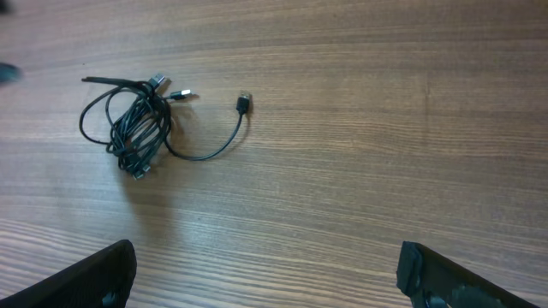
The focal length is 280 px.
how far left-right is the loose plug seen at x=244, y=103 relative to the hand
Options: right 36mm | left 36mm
left 36mm

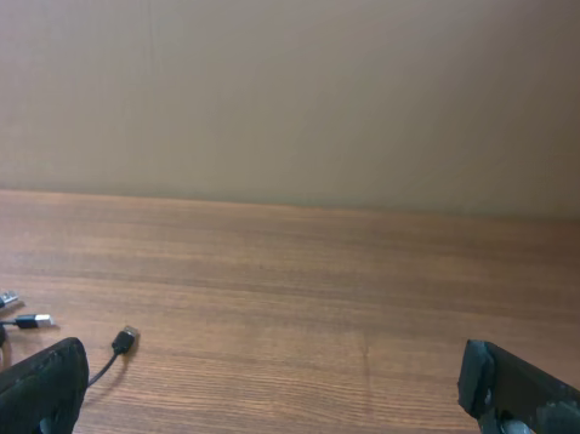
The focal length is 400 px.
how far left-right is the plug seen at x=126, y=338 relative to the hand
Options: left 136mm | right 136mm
left 136mm

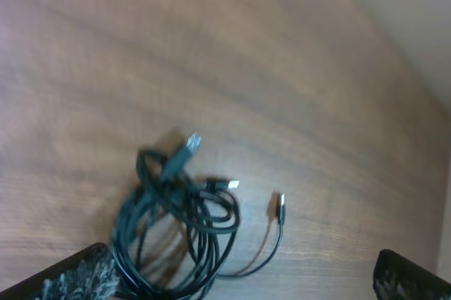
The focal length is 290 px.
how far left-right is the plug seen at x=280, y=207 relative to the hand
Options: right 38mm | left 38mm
right 38mm

